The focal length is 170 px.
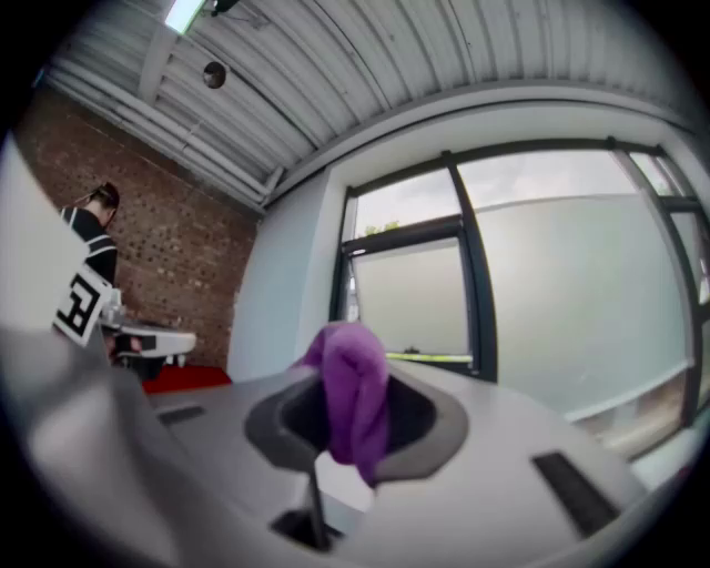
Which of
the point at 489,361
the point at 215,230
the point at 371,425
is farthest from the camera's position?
the point at 215,230

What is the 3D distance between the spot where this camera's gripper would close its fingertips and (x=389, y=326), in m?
1.141

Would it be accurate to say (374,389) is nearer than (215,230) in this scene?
Yes

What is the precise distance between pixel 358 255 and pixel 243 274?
1.332 m

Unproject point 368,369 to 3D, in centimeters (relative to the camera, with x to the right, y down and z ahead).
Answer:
(0.5, 4.4, 7.6)

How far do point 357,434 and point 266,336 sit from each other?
1177mm

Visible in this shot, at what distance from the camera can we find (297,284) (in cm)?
100.2

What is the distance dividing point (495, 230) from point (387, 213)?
0.788m

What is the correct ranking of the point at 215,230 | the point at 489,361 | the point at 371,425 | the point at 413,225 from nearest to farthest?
the point at 371,425 → the point at 489,361 → the point at 413,225 → the point at 215,230

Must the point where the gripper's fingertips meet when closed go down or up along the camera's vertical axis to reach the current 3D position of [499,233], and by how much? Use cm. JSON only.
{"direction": "up", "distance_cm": 32.3}

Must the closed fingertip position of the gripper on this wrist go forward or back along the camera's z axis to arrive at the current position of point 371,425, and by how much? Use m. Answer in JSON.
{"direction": "back", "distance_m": 0.032}

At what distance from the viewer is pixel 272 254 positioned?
137.3cm

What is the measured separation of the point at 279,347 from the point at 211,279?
1113mm

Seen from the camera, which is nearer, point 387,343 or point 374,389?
point 374,389

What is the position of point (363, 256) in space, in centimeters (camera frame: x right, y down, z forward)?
(3.9, -18.1, 122.9)

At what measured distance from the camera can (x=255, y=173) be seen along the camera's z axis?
1.621m

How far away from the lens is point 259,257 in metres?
1.536

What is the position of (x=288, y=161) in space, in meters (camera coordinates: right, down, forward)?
(-0.767, -1.332, 1.552)

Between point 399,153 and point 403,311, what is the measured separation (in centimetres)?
123.2

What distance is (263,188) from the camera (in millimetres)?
1464

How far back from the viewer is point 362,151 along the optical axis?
3.821 feet

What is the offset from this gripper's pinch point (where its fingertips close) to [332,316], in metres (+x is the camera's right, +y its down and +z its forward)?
(-0.165, 0.184, 0.989)

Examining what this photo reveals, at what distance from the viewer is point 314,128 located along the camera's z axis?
1.211m

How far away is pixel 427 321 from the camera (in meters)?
1.046

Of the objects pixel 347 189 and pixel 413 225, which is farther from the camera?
pixel 347 189

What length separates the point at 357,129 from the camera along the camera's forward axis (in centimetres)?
111.2

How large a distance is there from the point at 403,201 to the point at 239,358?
1916mm
